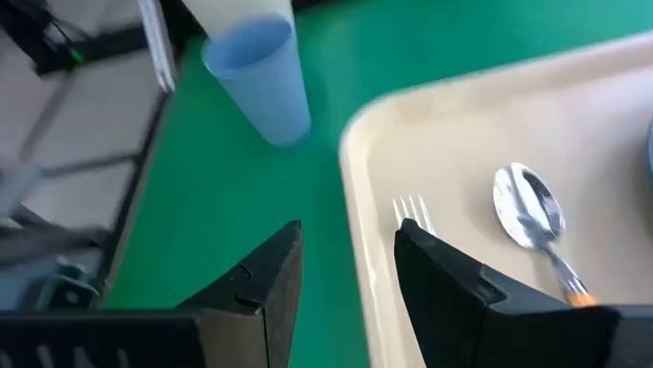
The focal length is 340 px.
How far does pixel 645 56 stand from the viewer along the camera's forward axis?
1.002 feet

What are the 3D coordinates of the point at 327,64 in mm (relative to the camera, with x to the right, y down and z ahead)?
(1, -147, 417)

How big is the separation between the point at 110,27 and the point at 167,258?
469 millimetres

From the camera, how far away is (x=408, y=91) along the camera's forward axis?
1.089 ft

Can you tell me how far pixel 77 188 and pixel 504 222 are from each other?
1.472 feet

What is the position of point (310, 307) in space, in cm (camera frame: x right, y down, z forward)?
(-1.2, 9.3, 25.7)

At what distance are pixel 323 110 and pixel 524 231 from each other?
226 mm

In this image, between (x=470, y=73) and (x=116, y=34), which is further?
(x=116, y=34)

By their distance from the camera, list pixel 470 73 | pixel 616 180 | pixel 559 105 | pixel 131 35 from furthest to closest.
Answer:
pixel 131 35 > pixel 470 73 > pixel 559 105 > pixel 616 180

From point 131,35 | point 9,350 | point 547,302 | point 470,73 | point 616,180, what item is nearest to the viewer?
point 9,350

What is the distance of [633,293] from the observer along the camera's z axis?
215mm

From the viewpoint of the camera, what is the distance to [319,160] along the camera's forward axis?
1.100ft

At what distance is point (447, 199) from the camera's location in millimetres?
280

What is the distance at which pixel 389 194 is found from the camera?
0.966 feet

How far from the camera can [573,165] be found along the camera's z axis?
0.27 meters

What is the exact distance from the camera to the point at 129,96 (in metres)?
0.48

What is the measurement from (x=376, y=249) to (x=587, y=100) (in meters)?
0.24

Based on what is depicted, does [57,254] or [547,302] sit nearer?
[547,302]

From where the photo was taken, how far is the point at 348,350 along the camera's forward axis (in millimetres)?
235

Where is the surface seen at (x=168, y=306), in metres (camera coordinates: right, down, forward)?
(-0.133, 0.103, 0.283)

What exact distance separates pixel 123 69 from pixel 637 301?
2.146ft

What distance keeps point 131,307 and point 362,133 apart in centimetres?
25.5

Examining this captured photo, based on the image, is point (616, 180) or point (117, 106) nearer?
point (616, 180)
